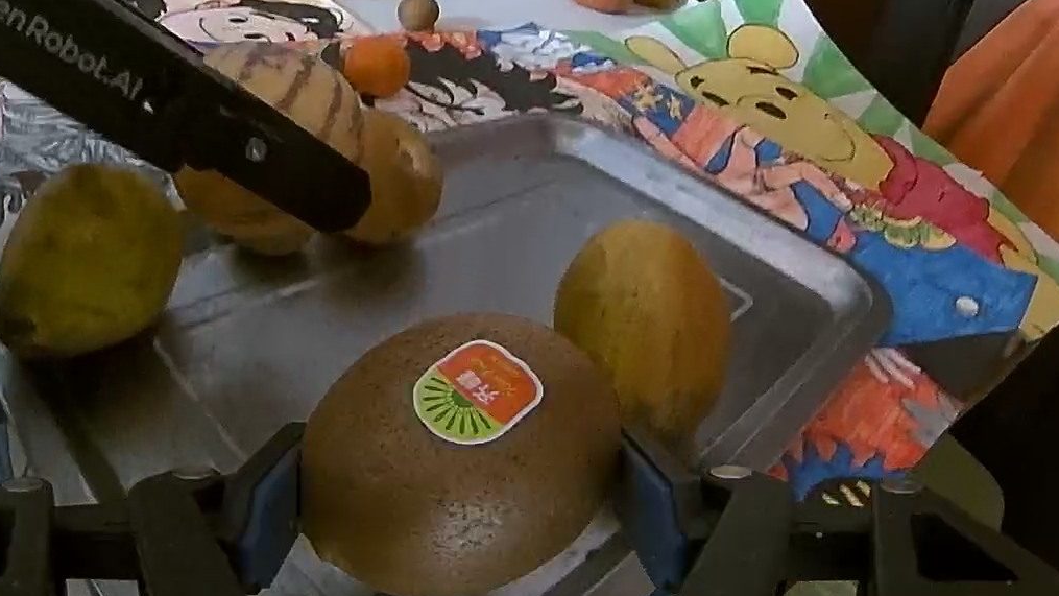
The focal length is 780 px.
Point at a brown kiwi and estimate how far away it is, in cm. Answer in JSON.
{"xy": [459, 460], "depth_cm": 11.1}
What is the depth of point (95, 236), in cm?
19.0
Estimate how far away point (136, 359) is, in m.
0.215
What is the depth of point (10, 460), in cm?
17.8
